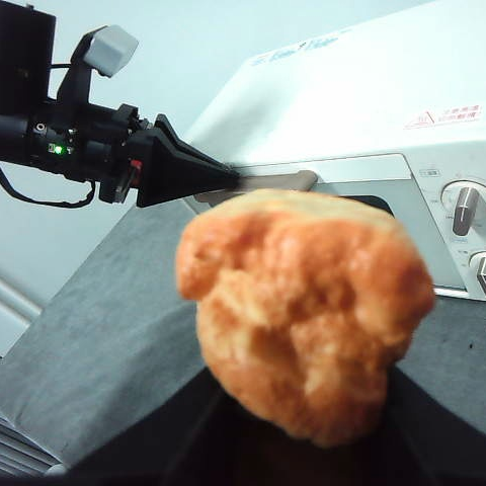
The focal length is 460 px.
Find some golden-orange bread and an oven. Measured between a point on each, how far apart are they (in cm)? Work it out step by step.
Golden-orange bread: at (305, 314), depth ≈ 7.7 cm
Oven: at (453, 92), depth ≈ 31.1 cm
Offset across the image ≈ 15.4 cm
Depth offset = 31.1 - 7.7 = 23.4 cm
Total distance = √(offset across the image² + depth offset²) = √(15.4² + 23.4²) = 28.0 cm
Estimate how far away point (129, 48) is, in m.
0.37
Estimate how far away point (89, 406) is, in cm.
61.3
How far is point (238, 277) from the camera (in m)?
0.08
